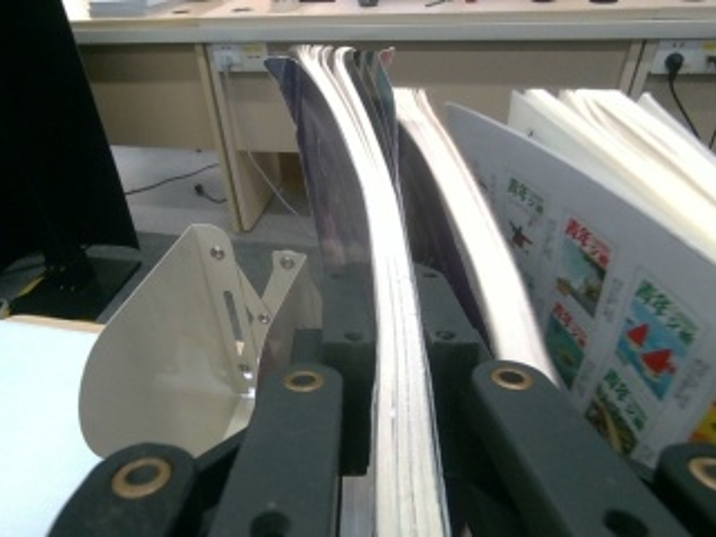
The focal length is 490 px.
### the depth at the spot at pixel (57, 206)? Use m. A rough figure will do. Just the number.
1.38

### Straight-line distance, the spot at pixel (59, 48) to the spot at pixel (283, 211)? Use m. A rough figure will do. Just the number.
0.95

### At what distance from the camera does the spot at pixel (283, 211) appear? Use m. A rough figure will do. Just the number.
1.92

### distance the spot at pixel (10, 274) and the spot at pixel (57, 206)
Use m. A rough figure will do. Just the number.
0.30

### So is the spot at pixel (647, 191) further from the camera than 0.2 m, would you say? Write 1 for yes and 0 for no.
0

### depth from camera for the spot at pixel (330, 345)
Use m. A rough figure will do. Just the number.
0.08

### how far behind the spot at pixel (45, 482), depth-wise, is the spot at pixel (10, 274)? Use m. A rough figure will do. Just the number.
1.12

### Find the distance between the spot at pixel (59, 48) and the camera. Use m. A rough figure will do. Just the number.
1.13

